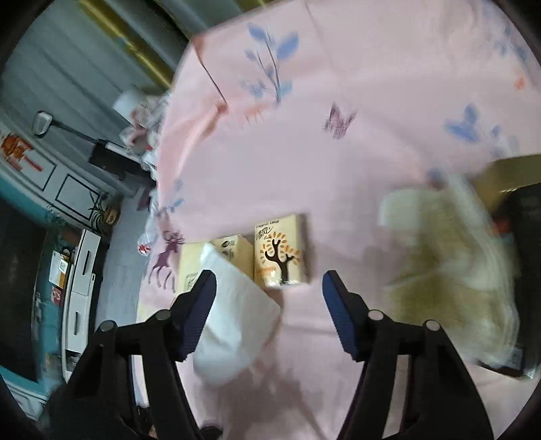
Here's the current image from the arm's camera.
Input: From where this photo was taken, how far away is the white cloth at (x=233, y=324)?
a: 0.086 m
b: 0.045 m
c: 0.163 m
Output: c
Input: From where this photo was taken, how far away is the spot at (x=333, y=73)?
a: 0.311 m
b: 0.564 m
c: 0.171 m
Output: a
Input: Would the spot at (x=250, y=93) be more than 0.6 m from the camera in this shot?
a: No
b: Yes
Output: a
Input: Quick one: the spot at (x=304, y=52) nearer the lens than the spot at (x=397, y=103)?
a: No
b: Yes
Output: a
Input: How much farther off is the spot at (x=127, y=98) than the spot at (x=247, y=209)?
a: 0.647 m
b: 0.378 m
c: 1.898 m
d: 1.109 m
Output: b
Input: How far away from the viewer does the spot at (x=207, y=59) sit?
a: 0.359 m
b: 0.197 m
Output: a
